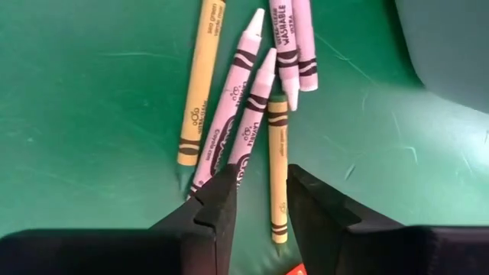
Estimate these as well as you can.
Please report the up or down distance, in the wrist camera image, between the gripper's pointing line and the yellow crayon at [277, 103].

up 3.1 centimeters

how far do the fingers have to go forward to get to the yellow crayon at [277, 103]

1.3 centimeters

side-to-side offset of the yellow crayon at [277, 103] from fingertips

right 0.5 centimeters

